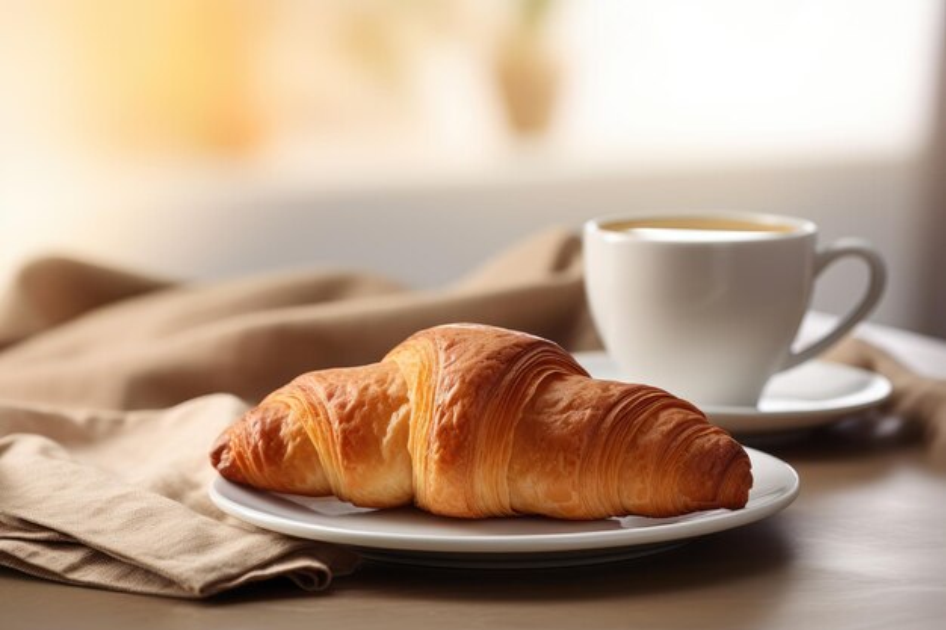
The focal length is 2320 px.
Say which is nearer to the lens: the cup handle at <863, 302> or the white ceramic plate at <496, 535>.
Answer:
white ceramic plate
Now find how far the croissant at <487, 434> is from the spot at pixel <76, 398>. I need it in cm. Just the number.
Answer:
33.7
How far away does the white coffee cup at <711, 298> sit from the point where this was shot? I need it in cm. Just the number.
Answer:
83.1
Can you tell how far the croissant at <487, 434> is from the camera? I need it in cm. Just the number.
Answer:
65.8
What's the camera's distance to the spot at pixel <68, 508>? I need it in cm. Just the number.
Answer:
69.3
